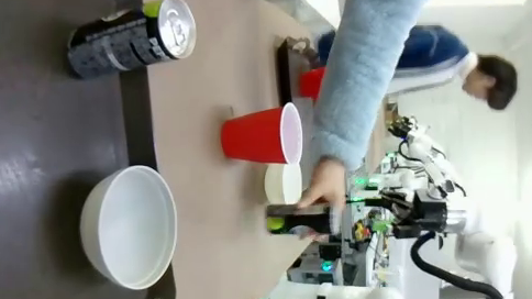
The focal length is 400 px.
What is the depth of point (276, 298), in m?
1.097
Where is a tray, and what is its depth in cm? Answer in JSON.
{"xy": [23, 136], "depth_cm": 29.2}
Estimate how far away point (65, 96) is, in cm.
33.7
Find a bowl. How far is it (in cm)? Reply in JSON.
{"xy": [128, 217], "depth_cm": 37.8}
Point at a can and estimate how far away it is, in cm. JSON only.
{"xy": [130, 40], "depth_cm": 30.1}
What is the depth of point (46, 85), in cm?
31.5
